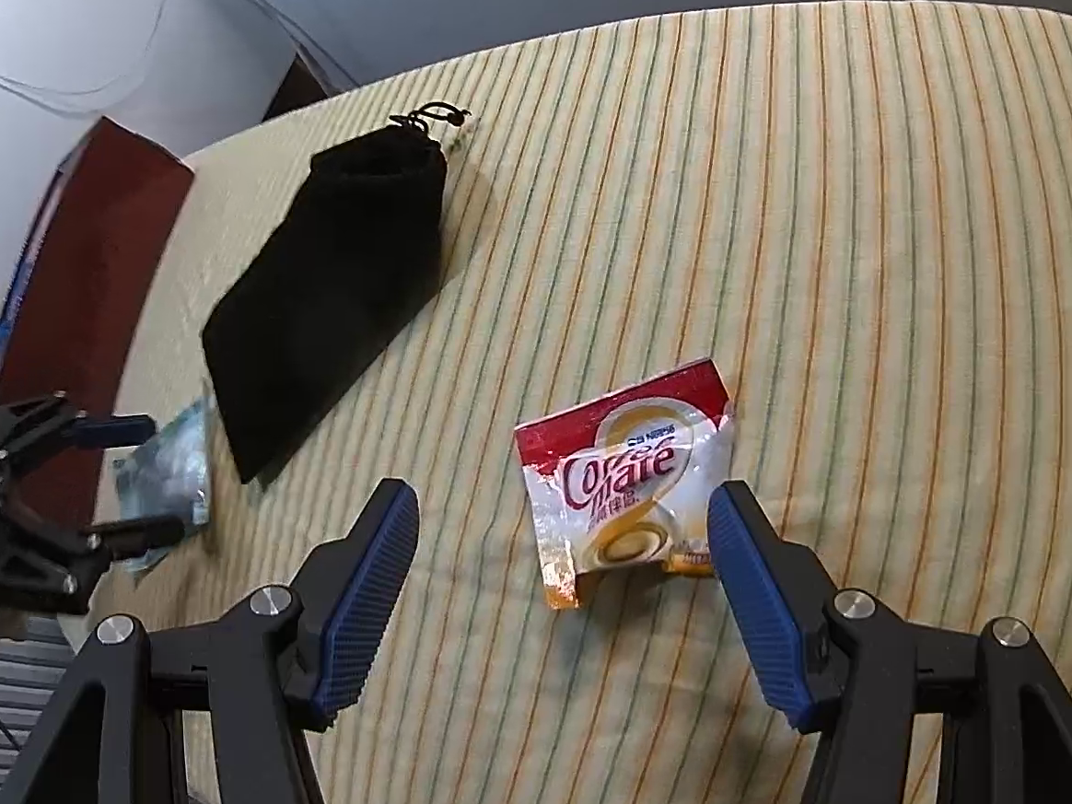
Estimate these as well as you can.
**To grasp the creamer sachet at pixel [627, 495], what opening width is needed?**
Probably around 5.6 centimeters.

**Report the depth value at the creamer sachet at pixel [627, 495].**
14.2 centimeters, roughly.

